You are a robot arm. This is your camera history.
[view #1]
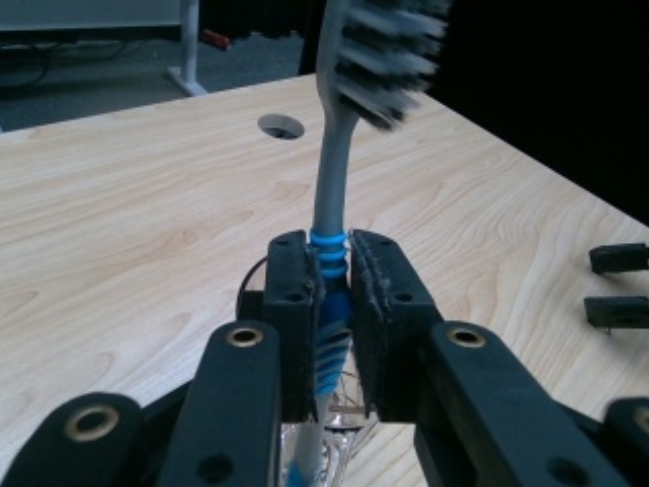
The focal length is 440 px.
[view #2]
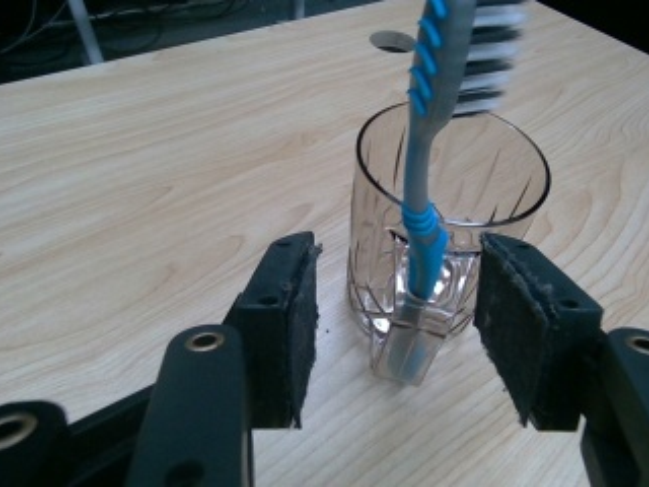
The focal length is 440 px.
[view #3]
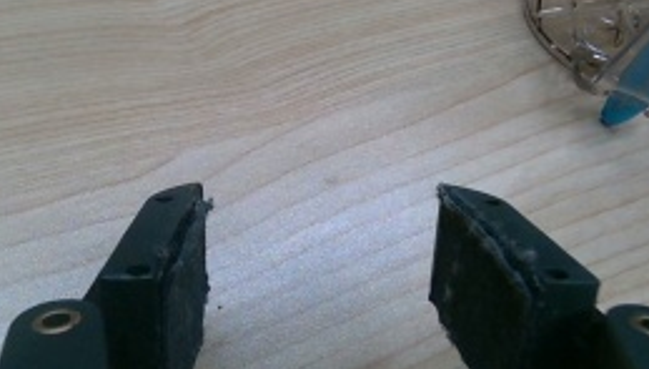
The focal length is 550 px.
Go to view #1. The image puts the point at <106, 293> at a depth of 26.3 cm.
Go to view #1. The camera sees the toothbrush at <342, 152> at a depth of 8.8 cm.
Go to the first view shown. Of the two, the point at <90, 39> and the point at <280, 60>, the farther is the point at <280, 60>.
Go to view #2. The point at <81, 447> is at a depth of 6.2 cm.
